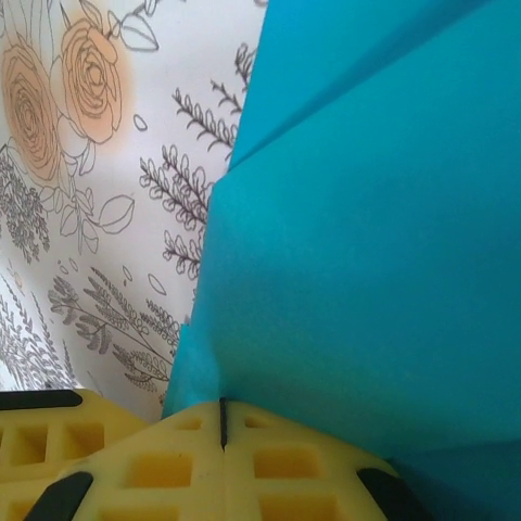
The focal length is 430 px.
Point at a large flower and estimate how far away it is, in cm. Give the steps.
Location: (28, 105)
Edges: (15, 44), (45, 184)
Apparent size = sqrt((45 - 15)^2 + (184 - 44)^2) = 143 px
Physical size ≈ 4.0 cm
Depth = focal length * physical size / apparent size = 430 * 4.0 / 143 = 12.0 cm
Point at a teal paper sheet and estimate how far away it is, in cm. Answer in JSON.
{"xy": [381, 290], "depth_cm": 5.5}
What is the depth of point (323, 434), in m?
0.073
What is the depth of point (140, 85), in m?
0.082
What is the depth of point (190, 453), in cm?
6.9
